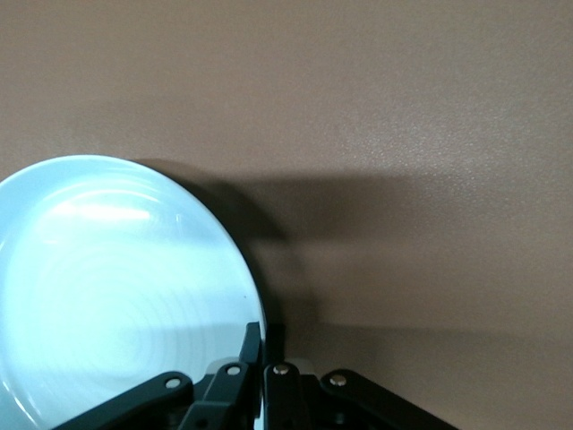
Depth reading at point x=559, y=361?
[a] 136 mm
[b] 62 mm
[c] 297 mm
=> [a] 136 mm
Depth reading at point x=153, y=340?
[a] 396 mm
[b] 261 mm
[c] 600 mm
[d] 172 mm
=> [d] 172 mm
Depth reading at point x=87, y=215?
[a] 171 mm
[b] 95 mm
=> [a] 171 mm
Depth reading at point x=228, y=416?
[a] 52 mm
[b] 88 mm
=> [b] 88 mm
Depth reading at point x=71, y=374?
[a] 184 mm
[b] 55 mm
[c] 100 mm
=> [a] 184 mm
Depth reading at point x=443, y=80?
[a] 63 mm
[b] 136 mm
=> [b] 136 mm
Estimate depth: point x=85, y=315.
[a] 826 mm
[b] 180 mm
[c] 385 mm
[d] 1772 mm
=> [b] 180 mm
